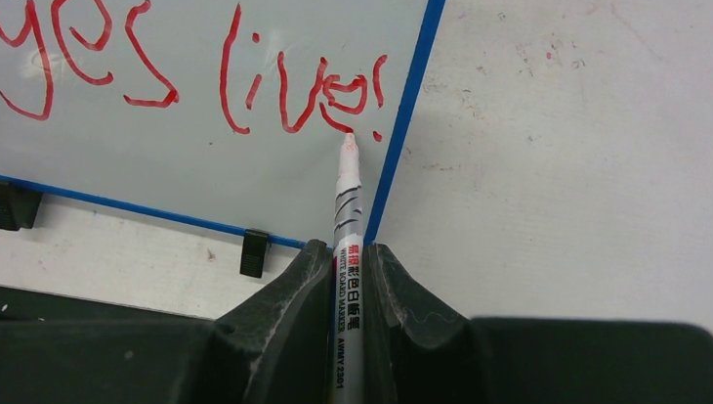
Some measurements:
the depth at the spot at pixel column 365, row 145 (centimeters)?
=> 19.2
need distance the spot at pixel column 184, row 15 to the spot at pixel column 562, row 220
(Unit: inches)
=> 9.9
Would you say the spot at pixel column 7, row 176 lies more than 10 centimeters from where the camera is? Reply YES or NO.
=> YES.
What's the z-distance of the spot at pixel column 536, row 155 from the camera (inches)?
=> 11.3
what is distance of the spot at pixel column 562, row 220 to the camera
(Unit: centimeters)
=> 28.1
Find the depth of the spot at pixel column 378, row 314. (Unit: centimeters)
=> 8.4
